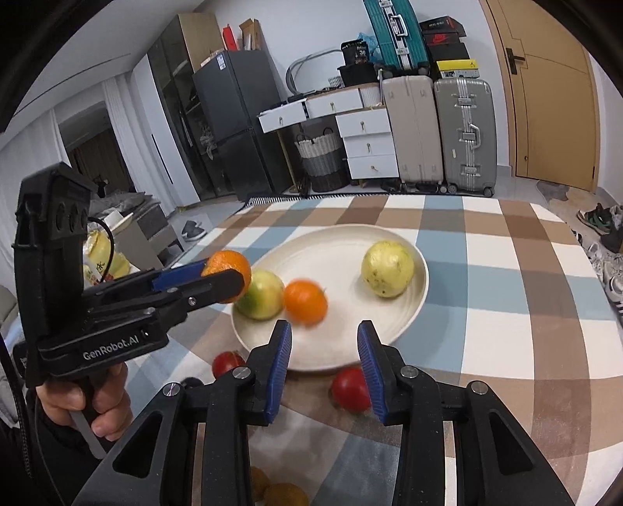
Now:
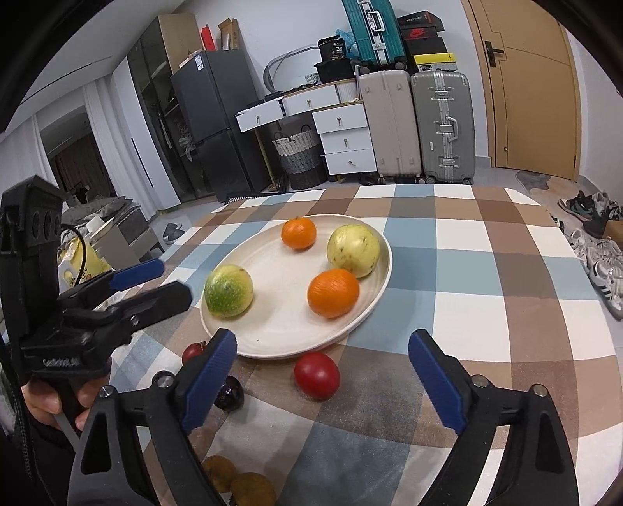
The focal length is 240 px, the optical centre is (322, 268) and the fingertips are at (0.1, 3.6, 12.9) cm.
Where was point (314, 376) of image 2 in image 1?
[352, 388]
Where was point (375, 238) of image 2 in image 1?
[410, 256]
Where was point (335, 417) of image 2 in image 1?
[369, 429]
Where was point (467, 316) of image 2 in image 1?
[496, 333]
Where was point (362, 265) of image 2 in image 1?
[396, 287]
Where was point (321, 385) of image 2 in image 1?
[358, 398]
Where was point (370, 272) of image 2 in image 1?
[404, 288]
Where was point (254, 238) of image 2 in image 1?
[285, 245]
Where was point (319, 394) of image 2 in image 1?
[355, 407]
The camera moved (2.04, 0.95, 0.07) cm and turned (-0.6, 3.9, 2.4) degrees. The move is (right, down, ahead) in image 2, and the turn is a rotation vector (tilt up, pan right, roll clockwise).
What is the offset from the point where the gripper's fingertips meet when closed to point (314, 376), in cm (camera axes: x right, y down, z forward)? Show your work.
In image 1: (352, 388)
Lens distortion: too large to triangulate
Depth ≈ 15.0 cm
Right of the camera ≈ -0.5 cm
Down from the camera ≈ 7.2 cm
Offset = (right, down, depth) − fingertips = (-0.5, 7.2, 15.0) − (0.1, 3.6, 12.9) = (-0.6, 3.6, 2.1) cm
Is that point where the fingertips would close? no
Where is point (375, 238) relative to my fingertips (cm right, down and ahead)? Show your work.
In image 1: (410, 256)
Lens distortion: too large to triangulate
Depth ≈ 22.6 cm
Right of the camera ≈ 5.1 cm
Down from the camera ≈ -3.0 cm
Offset = (right, down, depth) − fingertips = (5.1, -3.0, 22.6) − (0.1, 3.6, 12.9) = (5.0, -6.6, 9.7) cm
Is that point where the fingertips would close? no
